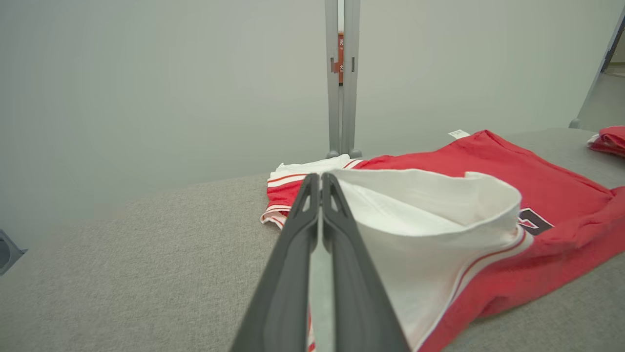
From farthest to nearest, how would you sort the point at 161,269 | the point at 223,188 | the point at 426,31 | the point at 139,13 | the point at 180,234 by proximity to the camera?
the point at 426,31
the point at 139,13
the point at 223,188
the point at 180,234
the point at 161,269

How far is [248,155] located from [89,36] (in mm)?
436

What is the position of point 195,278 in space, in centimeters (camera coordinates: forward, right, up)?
(22.1, -11.1, -10.5)

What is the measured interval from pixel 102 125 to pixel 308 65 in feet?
1.757

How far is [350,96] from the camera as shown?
0.659m

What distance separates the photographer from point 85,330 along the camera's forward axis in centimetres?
18.5

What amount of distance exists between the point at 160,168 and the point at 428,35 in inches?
31.92

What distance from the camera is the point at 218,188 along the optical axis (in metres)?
0.361

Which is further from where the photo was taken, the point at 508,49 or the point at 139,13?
the point at 508,49

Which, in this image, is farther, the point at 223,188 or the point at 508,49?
the point at 508,49

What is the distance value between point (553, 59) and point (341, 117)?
2.376ft

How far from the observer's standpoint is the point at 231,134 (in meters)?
0.649

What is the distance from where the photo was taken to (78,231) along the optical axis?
30.4 centimetres

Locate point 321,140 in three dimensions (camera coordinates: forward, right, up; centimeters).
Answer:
(71.1, 2.4, 8.3)

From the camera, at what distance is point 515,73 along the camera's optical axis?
0.728 metres

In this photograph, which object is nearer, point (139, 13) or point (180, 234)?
point (180, 234)

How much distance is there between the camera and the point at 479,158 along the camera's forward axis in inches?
15.14

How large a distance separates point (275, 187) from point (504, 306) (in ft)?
0.862

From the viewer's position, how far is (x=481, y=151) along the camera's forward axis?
386mm

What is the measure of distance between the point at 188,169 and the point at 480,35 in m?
0.901

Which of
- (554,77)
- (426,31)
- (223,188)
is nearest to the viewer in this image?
(223,188)

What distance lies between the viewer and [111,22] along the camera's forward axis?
1.586 ft

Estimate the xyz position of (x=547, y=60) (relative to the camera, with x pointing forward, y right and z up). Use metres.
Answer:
(0.728, 0.750, 0.343)
